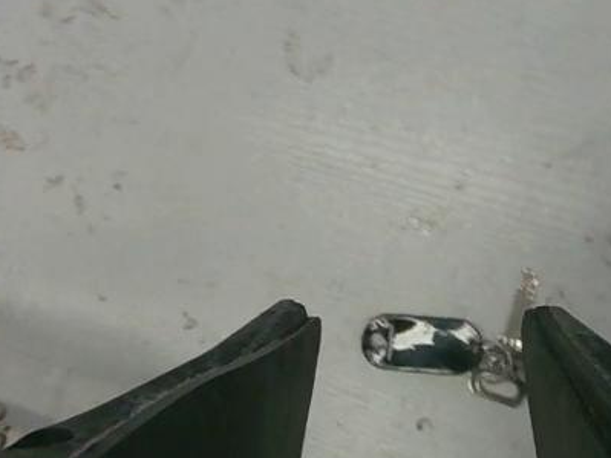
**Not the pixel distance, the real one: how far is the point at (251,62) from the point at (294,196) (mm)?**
64 mm

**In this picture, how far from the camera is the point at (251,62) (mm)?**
301 mm

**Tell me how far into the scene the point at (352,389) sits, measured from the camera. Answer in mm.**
272 mm

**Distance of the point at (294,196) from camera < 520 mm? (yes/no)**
Yes

